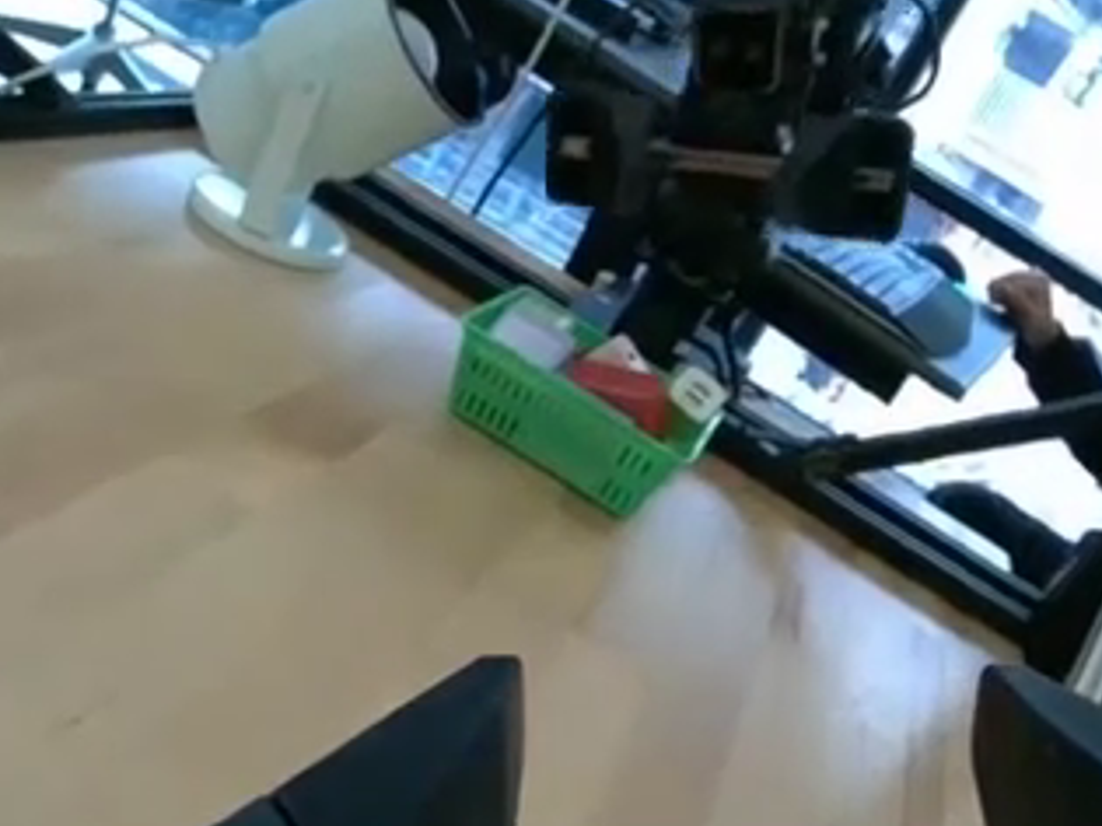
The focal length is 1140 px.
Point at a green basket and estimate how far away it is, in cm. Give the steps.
Position in the image: (516, 400)
Edge pixels: (462, 327), (667, 479)
Apparent span = √((667 - 462)² + (479 - 327)²) = 255 px
Actual span ≈ 14.5 cm
Distance = focal length · actual span / apparent span = 1140 · 14.5 / 255 = 64.8 cm
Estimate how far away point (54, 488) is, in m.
0.44
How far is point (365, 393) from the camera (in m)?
0.63
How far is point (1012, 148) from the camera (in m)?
3.32
